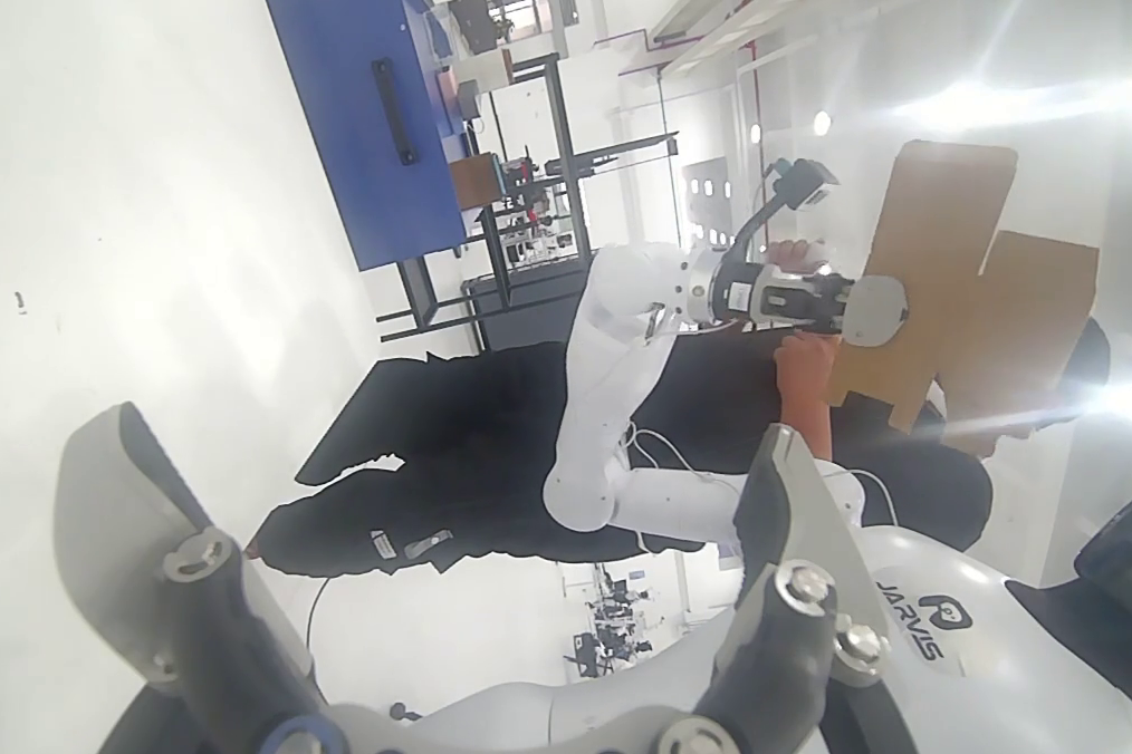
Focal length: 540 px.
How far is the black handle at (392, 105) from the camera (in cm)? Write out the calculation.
Physical size ≈ 14.6 cm
Edge pixels: (379, 58), (408, 164)
Size in the image = sqrt((408 - 379)^2 + (164 - 58)^2) = 110 px
Distance = focal length * physical size / size in the image = 540 * 14.6 / 110 = 71.7 cm
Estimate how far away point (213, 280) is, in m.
0.429
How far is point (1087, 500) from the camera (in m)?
3.996
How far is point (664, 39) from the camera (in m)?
6.735
